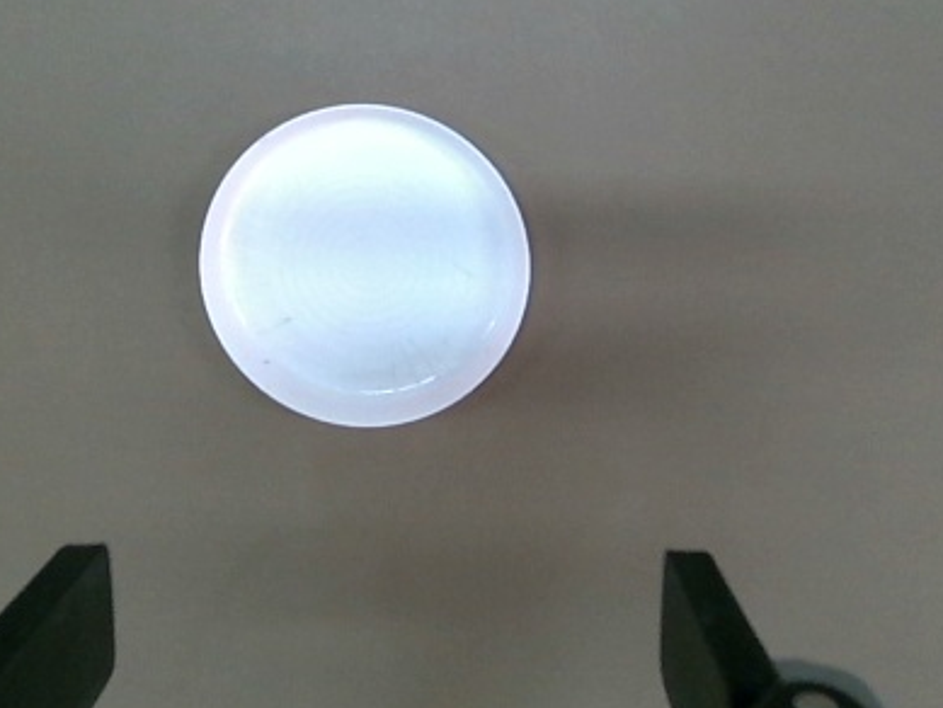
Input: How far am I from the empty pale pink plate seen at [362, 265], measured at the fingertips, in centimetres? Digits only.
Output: 38.3
